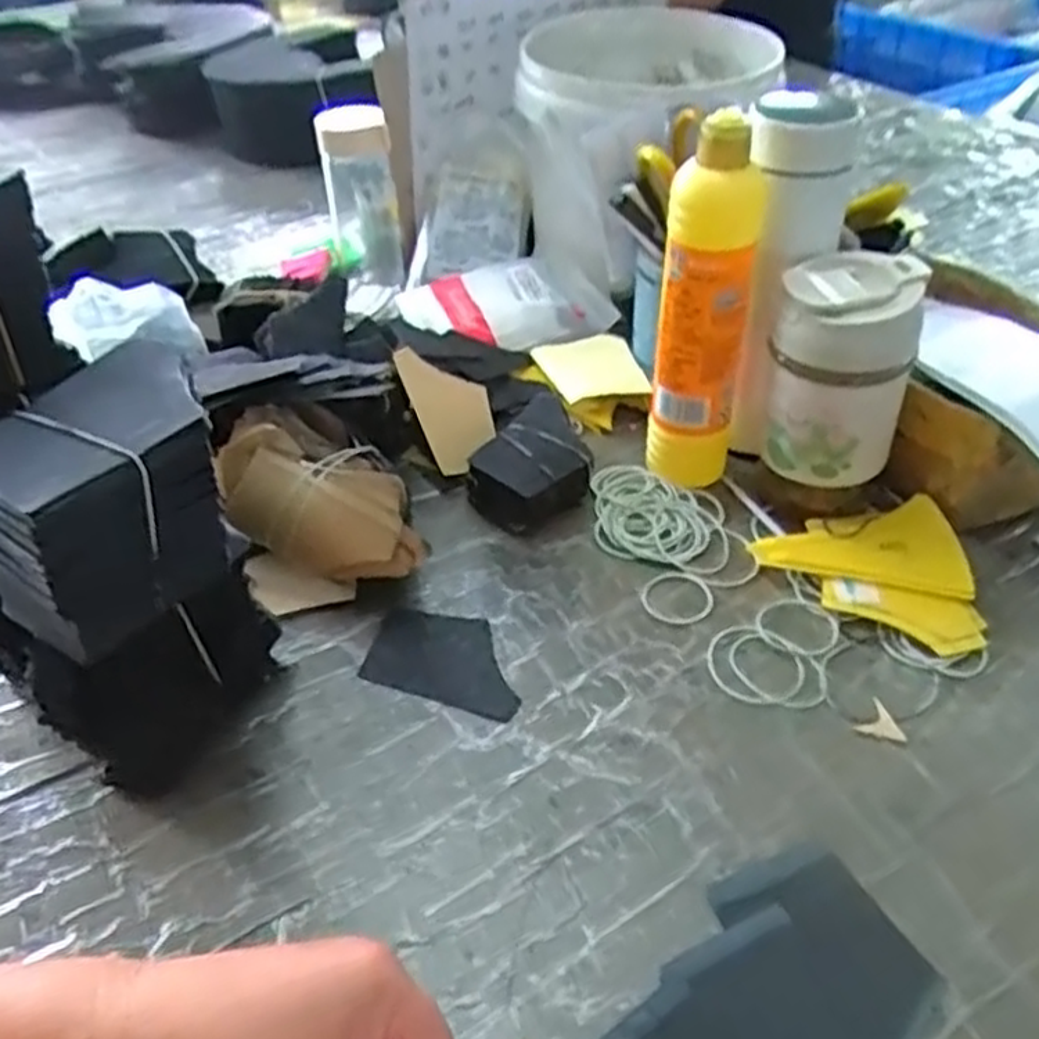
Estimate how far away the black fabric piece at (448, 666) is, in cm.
52.0
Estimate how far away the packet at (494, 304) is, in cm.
77.1
